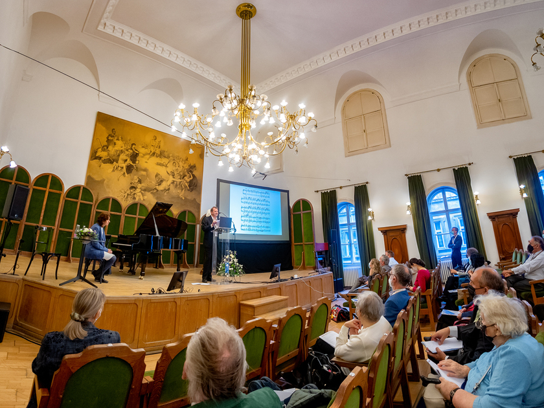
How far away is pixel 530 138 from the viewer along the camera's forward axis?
8118 millimetres

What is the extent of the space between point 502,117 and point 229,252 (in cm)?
871

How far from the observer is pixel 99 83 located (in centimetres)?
801

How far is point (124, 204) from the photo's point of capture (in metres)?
8.10

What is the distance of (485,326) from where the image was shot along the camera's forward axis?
180 cm

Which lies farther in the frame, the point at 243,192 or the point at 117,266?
the point at 243,192

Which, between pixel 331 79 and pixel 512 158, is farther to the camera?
pixel 331 79

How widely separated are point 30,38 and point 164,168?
4.36m

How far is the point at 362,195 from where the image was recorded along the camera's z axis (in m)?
9.75

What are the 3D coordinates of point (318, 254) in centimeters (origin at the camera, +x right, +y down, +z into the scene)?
(151, 165, 942)

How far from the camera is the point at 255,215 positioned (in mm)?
10074

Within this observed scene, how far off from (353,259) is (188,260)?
18.3 ft

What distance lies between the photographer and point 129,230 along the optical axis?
317 inches

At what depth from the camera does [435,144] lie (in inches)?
359

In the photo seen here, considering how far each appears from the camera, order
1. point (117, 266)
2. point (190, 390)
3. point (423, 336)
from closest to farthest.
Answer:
point (190, 390), point (423, 336), point (117, 266)

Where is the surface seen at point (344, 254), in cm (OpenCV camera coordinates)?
(255, 181, 1031)

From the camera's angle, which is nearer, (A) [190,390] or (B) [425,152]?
(A) [190,390]

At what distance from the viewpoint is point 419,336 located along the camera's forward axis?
3726mm

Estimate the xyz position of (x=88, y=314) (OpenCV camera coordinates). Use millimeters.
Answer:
(-1167, 701, 1799)

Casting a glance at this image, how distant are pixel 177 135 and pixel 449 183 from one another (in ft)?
28.5

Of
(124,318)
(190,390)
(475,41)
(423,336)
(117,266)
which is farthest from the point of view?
(475,41)

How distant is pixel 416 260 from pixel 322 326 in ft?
10.5

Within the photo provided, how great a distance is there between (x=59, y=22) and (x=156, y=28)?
2302mm
